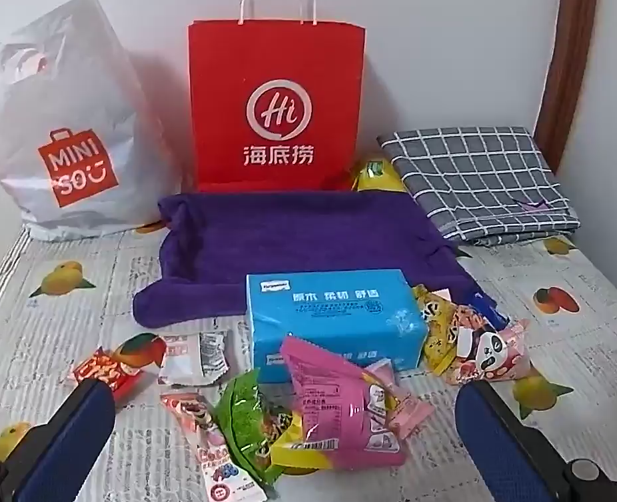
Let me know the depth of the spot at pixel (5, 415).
276 millimetres
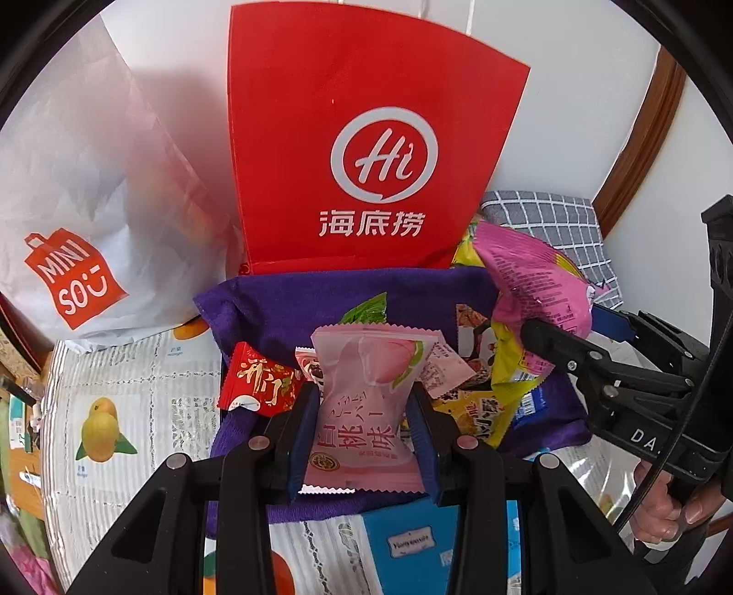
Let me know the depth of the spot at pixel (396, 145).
180 millimetres
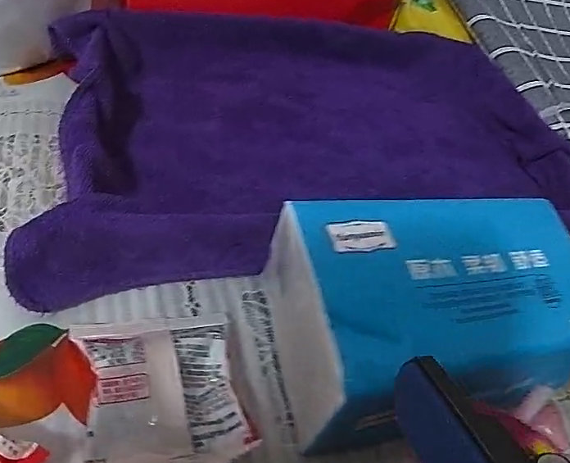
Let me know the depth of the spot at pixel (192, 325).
213 millimetres
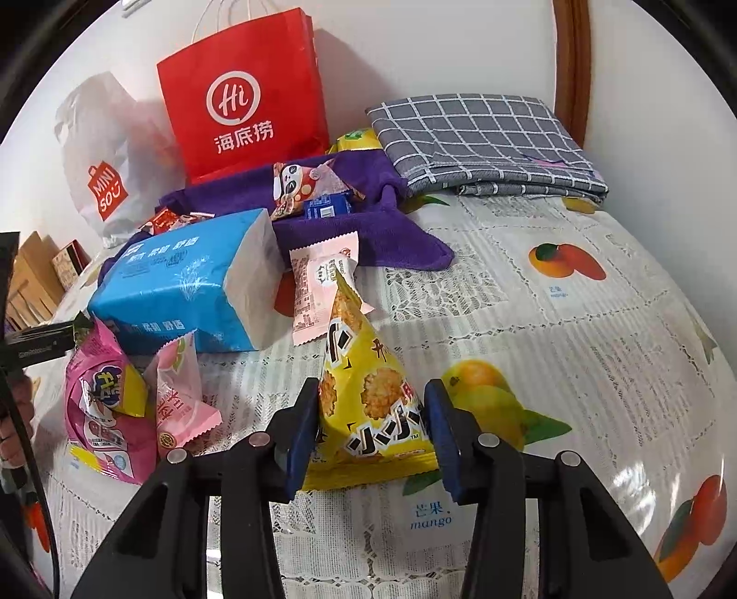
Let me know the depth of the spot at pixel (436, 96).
357 millimetres
